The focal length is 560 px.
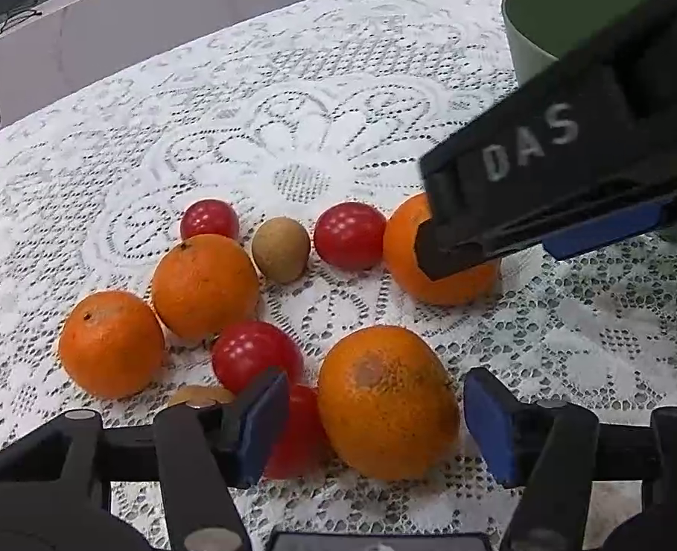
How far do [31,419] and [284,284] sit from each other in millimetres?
130

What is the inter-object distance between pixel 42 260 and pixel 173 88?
196 millimetres

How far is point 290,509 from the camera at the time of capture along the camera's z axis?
171 mm

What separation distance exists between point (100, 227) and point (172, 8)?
1445 millimetres

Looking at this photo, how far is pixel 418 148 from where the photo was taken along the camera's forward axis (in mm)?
301

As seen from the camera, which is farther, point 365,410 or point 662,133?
point 365,410

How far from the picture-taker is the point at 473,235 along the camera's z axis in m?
0.101

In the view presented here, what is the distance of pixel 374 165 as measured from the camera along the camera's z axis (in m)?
0.295

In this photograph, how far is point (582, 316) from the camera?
203mm

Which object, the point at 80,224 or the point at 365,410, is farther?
the point at 80,224

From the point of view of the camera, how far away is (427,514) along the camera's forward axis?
16.2cm

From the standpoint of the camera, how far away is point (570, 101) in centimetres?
7.1

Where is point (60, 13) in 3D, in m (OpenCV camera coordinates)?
(-0.806, -0.726, 1.313)

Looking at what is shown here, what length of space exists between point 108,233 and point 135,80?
225mm

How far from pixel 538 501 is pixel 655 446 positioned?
0.030m

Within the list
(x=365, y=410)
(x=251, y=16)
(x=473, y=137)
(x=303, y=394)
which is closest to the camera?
(x=473, y=137)

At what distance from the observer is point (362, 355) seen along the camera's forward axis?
0.154 meters

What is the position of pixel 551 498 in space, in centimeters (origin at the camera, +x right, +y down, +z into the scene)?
(3.0, 3.2, 7.0)

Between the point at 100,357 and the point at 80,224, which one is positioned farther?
the point at 80,224

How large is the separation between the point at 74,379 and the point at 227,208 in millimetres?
108

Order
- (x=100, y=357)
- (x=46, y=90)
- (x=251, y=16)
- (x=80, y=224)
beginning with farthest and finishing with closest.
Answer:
(x=251, y=16)
(x=46, y=90)
(x=80, y=224)
(x=100, y=357)

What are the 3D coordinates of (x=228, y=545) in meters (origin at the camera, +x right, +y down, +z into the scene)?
(-0.014, 0.034, 0.063)

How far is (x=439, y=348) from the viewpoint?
0.208 meters
